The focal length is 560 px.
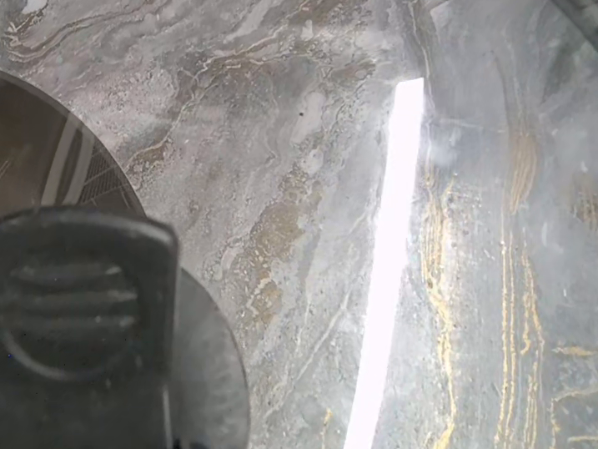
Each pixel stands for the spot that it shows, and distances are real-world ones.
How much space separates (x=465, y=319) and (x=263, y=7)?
229 millimetres

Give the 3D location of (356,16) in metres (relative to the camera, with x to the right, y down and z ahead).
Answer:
(0.038, -0.139, 0.426)

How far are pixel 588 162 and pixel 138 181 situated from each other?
279 mm

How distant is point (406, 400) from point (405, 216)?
0.102m

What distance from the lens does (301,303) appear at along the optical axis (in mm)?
374

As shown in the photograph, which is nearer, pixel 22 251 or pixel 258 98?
pixel 22 251

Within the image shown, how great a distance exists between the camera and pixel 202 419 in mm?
95

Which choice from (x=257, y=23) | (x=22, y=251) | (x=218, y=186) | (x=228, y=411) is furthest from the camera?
(x=257, y=23)

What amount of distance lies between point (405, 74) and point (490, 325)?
15.5 centimetres

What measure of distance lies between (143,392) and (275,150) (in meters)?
0.316

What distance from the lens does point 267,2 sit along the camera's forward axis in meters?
0.416

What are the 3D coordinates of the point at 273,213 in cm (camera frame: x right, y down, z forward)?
(-1.8, -0.8, 38.4)

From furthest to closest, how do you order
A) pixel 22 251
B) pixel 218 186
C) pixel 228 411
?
pixel 218 186 → pixel 228 411 → pixel 22 251

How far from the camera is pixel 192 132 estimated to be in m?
0.383

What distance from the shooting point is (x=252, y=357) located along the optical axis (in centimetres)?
36.1

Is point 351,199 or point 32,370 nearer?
point 32,370

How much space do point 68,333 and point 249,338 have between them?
0.936 feet

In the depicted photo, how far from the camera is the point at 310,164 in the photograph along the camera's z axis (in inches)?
15.58

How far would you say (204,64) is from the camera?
0.396 metres

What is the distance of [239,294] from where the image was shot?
1.206 feet

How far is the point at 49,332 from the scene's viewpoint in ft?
0.263

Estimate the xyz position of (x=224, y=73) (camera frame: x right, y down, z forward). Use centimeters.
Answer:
(-5.0, -10.1, 39.8)

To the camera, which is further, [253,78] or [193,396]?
[253,78]
